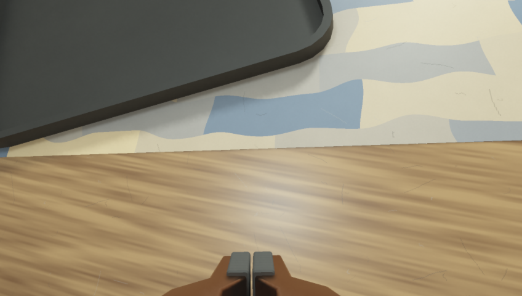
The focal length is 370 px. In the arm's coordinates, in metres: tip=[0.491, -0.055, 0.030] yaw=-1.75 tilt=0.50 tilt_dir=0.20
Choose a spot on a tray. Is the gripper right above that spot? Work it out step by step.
Tray: pixel (139, 54)
Where the gripper would land: below the image
Gap right in the image: about -0.102 m
Gap up in the image: about 0.178 m
Image right, in the arm's axes = (cos(yaw), sin(yaw)) = (cos(-1.75), sin(-1.75)) = (-0.178, -0.984)
Image up, in the arm's axes = (-sin(yaw), cos(yaw)) = (0.984, -0.178)
Move = gap right * image right + gap up * image up = -0.102 * (-0.178, -0.984) + 0.178 * (0.984, -0.178) = (0.193, 0.069) m
Goal = tip + move = (0.491, -0.055) + (0.193, 0.069) = (0.684, 0.014) m
Distance to move = sqrt(0.193^2 + 0.069^2) = 0.205 m
Lined up (within 0.02 m)? 0.205 >= 0.02, so no
